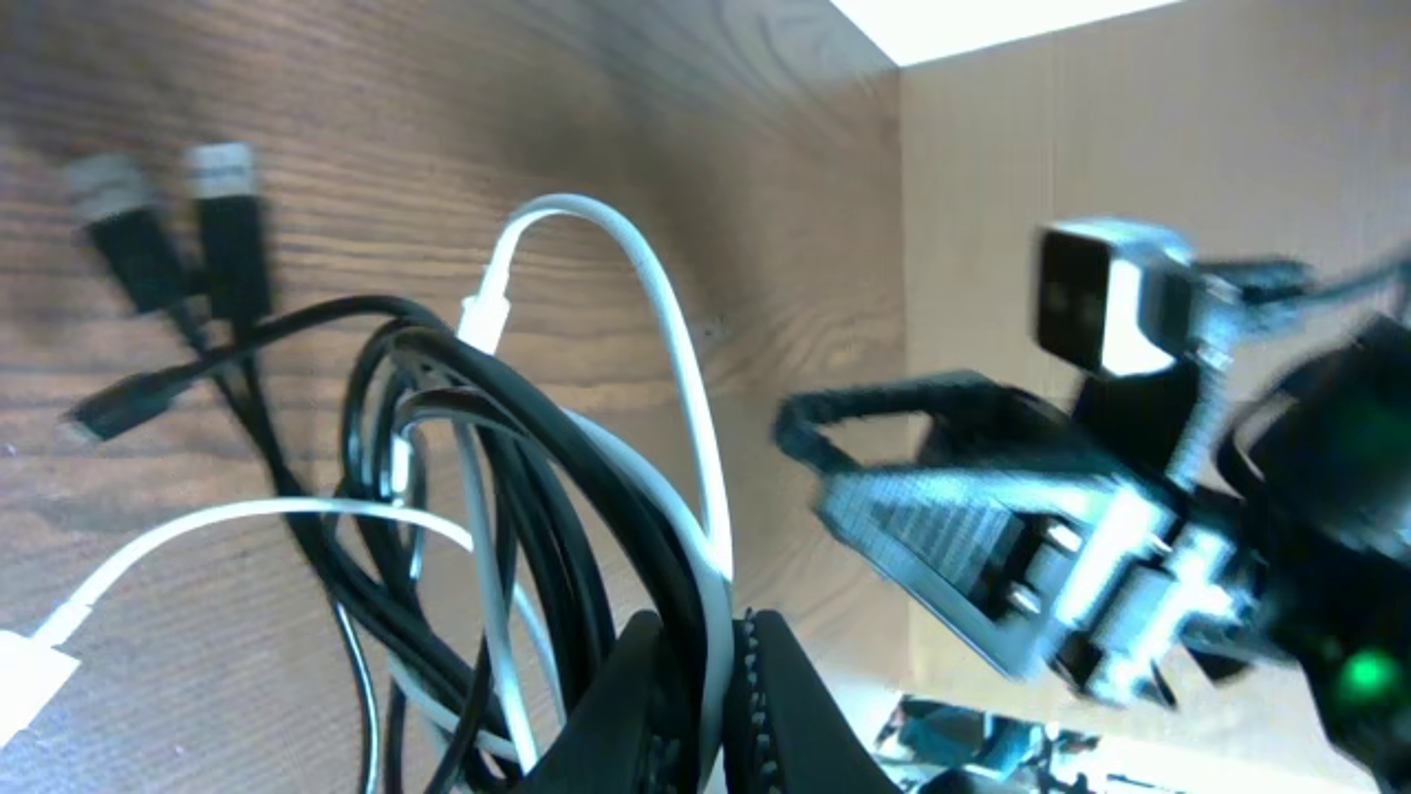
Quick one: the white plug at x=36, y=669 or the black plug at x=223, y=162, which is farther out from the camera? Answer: the black plug
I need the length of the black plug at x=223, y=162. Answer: 5.9 centimeters
